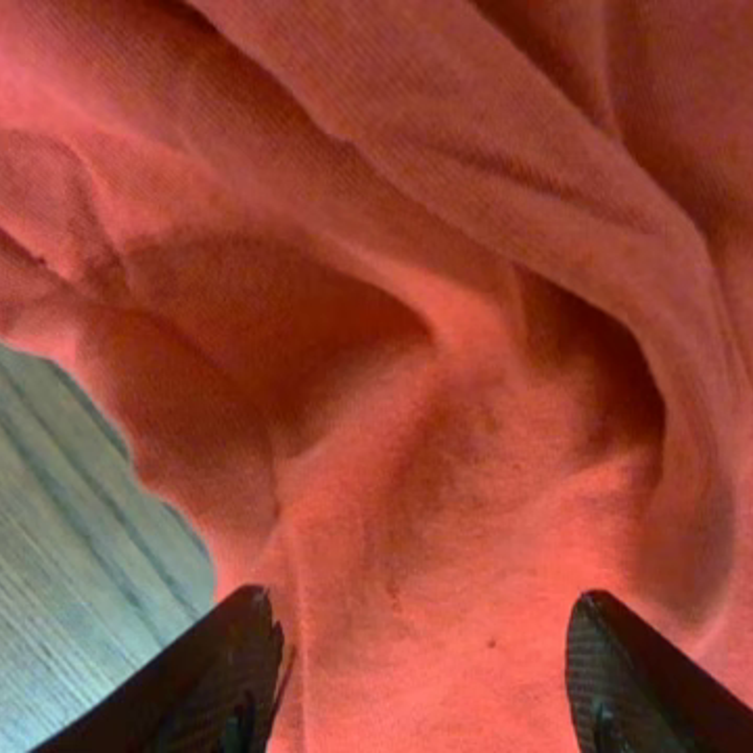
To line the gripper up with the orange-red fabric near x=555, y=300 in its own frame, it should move 2.4 cm to the right and 3.3 cm up.
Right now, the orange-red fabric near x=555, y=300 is 6.0 cm from the gripper tips.
